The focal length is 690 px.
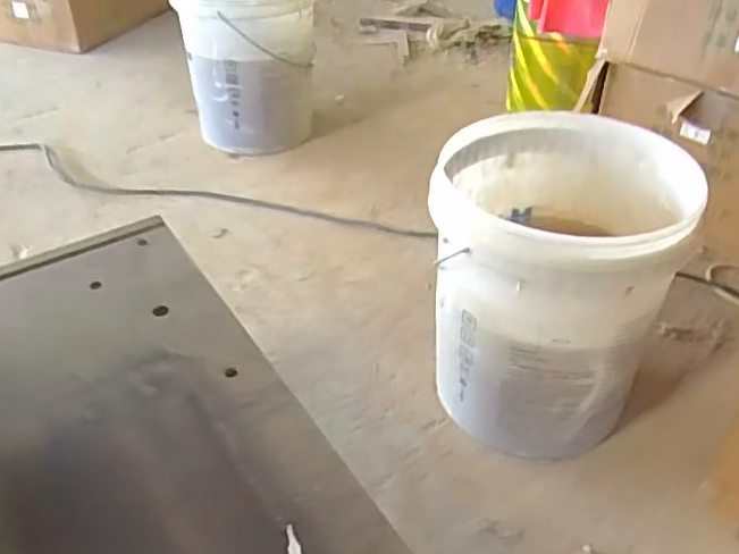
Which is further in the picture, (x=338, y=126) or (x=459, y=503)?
(x=338, y=126)

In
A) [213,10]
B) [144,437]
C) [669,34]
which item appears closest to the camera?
[144,437]

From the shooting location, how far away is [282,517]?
1.614ft

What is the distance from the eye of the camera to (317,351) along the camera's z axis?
42.06 inches

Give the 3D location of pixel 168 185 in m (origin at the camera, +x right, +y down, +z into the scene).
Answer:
(-0.458, -0.208, 1.577)

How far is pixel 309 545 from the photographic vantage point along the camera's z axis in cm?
47.4

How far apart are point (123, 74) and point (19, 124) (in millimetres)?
425

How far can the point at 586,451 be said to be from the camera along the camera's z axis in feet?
3.077

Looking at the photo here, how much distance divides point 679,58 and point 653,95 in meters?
0.134

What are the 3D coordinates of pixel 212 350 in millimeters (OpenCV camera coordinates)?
(-143, 67, 631)

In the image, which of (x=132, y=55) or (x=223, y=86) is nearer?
(x=223, y=86)

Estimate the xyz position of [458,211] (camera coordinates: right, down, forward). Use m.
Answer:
(0.099, -0.073, 0.772)

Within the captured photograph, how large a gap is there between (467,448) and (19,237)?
3.384 ft

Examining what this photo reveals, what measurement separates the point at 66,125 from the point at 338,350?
1187 millimetres

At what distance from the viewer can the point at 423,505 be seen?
86.7cm

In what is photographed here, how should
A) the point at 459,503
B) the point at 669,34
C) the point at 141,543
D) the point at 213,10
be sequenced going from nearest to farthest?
1. the point at 141,543
2. the point at 459,503
3. the point at 669,34
4. the point at 213,10

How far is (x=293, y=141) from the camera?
1711 mm

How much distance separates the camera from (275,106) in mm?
1632

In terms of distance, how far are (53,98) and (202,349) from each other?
1668 millimetres

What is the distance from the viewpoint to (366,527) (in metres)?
0.483

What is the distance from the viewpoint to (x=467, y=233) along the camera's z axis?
764 millimetres

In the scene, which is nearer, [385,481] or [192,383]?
[192,383]

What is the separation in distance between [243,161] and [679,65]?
975 millimetres
